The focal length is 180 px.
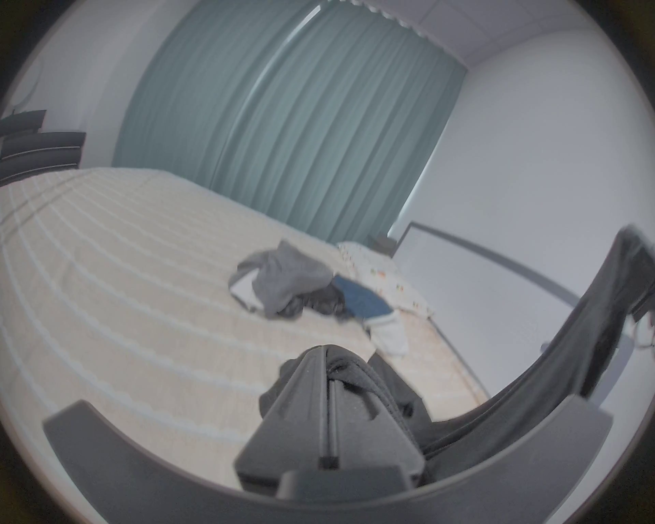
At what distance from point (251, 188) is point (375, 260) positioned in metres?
1.205

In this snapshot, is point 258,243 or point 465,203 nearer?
point 258,243

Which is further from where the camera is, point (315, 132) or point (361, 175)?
point (361, 175)

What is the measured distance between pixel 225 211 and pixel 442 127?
6.623 feet

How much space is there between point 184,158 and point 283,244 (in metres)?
1.712

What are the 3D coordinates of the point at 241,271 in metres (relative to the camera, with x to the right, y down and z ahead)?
(-0.224, 0.024, 0.434)

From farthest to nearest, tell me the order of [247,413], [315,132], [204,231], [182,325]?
1. [315,132]
2. [204,231]
3. [182,325]
4. [247,413]

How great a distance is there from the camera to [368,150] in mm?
1361

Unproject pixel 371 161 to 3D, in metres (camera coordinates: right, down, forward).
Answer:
(0.398, -0.889, 1.423)

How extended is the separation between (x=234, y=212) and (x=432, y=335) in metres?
1.183

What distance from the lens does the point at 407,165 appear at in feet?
4.727

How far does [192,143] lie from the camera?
3.897 ft

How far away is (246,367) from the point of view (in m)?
0.248

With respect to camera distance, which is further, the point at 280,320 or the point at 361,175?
the point at 361,175

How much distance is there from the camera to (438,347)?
1.999 ft

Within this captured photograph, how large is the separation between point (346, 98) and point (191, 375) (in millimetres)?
1881

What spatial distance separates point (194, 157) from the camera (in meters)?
1.242

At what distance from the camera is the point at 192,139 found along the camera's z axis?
46.13 inches

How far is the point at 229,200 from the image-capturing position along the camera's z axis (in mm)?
1117

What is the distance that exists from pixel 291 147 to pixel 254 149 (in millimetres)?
324

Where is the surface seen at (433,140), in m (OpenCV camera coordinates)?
(1.020, -1.164, 1.329)

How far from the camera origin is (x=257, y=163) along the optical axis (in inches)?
52.81

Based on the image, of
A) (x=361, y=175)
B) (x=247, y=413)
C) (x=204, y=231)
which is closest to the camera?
(x=247, y=413)
